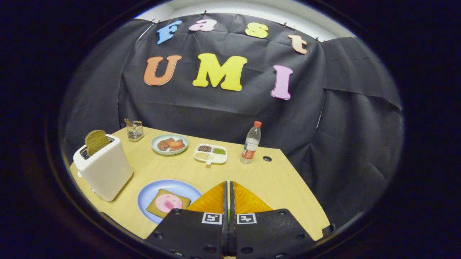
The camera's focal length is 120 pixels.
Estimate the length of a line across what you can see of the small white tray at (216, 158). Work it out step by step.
Actual size ≈ 16.1 cm
Edges: (194, 152), (227, 157)
Size in the image = √((227 - 194)² + (157 - 152)²) = 33 px
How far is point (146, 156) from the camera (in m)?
0.41
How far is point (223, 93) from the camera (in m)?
0.78
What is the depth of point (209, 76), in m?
0.73
